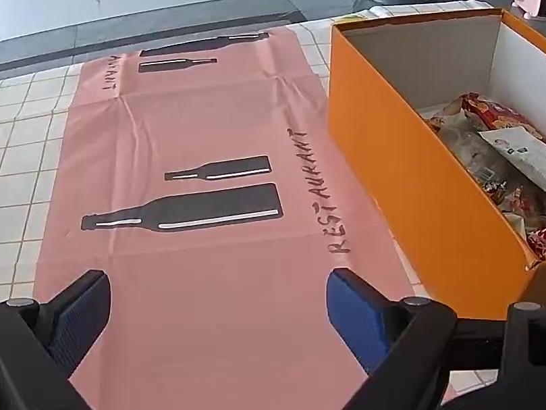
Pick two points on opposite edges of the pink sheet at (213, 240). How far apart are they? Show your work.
Actual size ~ 29.3 cm
Edges: (36, 271), (378, 212)
Size in pixels = sqrt((378 - 36)**2 + (271 - 212)**2) = 347 px
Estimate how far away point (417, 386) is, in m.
0.07
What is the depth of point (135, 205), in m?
0.45
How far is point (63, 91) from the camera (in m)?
0.61
